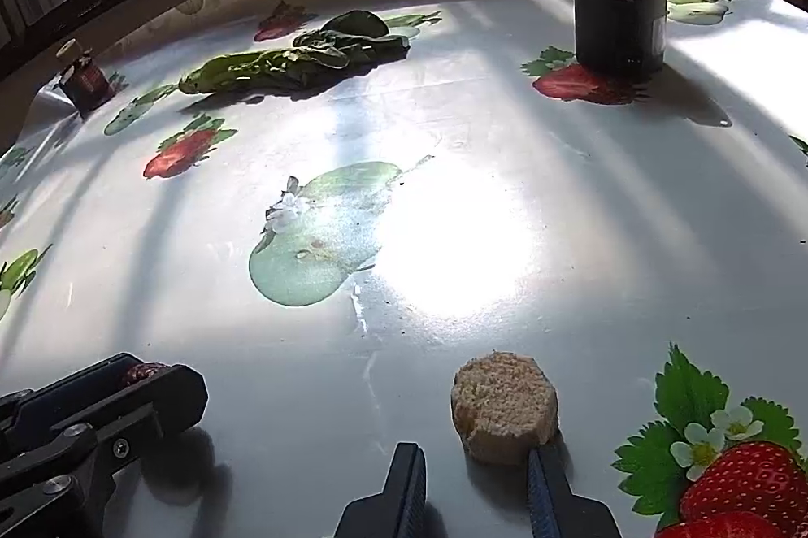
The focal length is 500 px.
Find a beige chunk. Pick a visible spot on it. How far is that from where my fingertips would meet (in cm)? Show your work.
Where the fingertips would meet: at (473, 465), depth ≈ 12.9 cm
Beige chunk: at (502, 399), depth ≈ 12.4 cm
Forward = object depth − fingertip depth = 12.4 − 12.9 = -0.5 cm
Right of the fingertips ≈ 0.7 cm
Down from the fingertips ≈ -1.9 cm
Total distance = √(forward² + right² + down²) = √((-0.5)² + 0.7² + (-1.9)²) = 2.1 cm
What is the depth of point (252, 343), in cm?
16.8
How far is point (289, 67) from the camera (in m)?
0.299
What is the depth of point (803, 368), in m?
0.133
